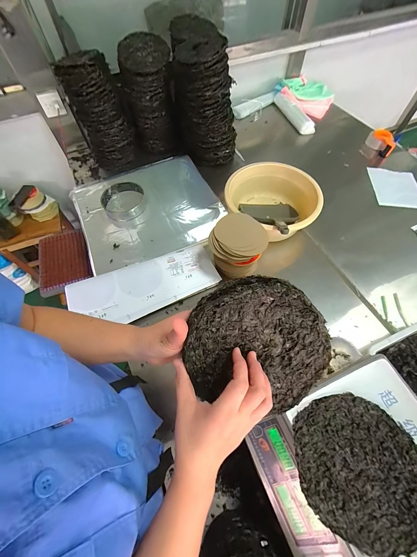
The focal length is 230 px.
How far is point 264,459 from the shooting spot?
0.439m

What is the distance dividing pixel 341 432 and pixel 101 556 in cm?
36.5

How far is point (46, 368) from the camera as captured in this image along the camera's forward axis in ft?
0.776

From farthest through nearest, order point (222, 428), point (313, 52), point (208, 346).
point (313, 52) > point (208, 346) > point (222, 428)

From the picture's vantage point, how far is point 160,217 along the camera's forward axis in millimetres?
1210

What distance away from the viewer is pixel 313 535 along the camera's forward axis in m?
0.374

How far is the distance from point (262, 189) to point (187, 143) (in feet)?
1.517

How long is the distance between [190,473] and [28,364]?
206 millimetres

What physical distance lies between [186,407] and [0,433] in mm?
173

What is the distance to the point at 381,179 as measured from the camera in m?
1.093

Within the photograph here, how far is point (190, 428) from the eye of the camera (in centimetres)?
26.8

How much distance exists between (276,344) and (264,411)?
0.272 ft

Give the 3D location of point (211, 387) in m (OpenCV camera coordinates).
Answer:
(0.004, 0.151, 0.321)

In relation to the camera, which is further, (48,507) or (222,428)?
(222,428)

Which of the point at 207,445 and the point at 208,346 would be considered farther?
the point at 208,346

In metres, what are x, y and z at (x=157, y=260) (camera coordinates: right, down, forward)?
(-0.181, -0.066, 0.832)

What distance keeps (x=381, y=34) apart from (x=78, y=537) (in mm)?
2630

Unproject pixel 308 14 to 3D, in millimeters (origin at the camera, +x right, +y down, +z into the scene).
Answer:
(517, -1370, 1207)

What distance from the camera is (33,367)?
0.228m

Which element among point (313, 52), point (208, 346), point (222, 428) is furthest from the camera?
point (313, 52)

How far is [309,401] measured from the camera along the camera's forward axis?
416mm

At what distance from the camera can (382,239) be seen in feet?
3.085

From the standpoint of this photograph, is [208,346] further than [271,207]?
No
